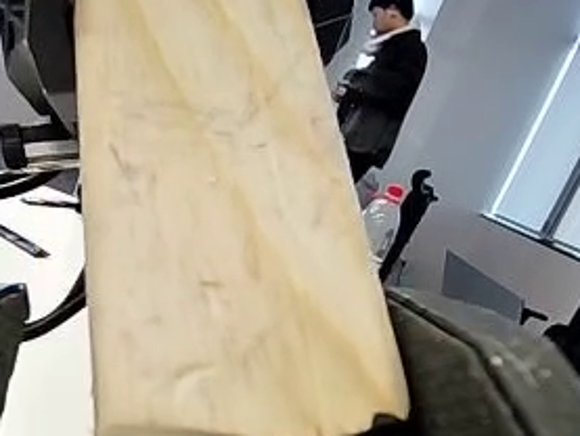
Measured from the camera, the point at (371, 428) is 0.081m away.
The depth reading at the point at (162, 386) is 0.079m.
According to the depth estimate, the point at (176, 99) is 0.104m from the camera.
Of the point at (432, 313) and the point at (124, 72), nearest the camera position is the point at (432, 313).
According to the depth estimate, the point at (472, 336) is 0.071m from the camera.
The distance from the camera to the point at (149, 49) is 0.109m.
